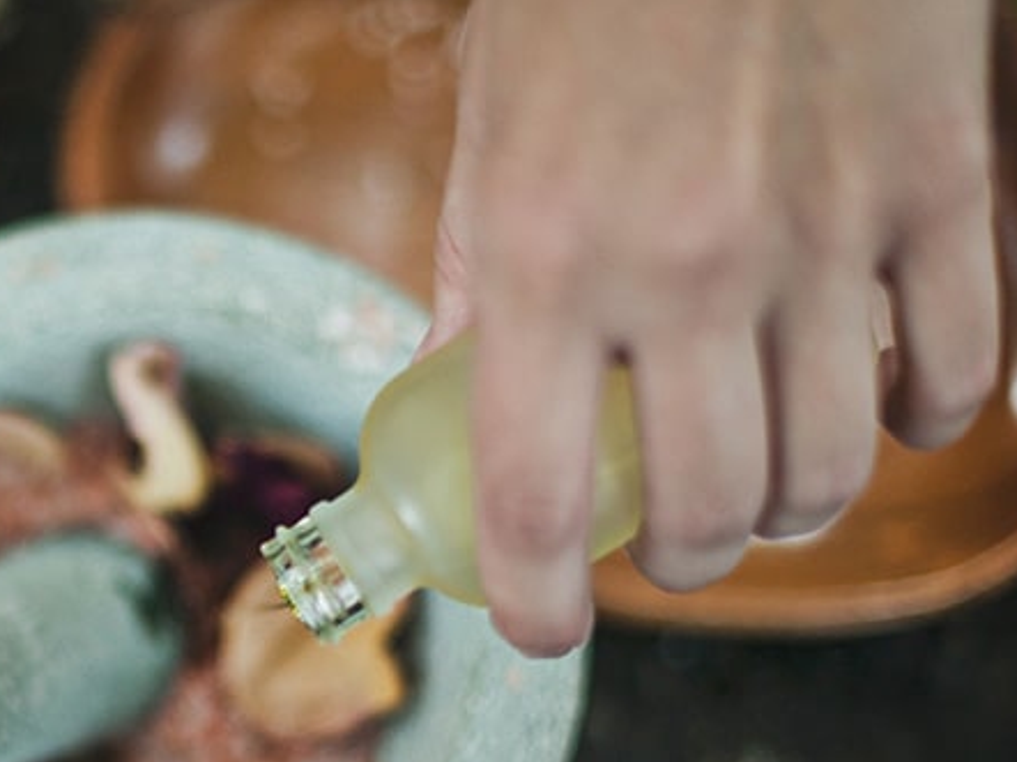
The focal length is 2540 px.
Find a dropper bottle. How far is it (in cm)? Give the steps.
Pixel: (426, 500)
Opposite edges: (274, 574), (629, 399)
Apparent span = √((629 − 274)² + (574 − 399)²) = 396 px
True span ≈ 5.4 cm
Depth = focal length × true span / apparent span = 2540 × 5.4 / 396 = 34.6 cm
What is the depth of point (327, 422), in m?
0.430
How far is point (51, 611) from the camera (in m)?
0.418
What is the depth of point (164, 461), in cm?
42.8
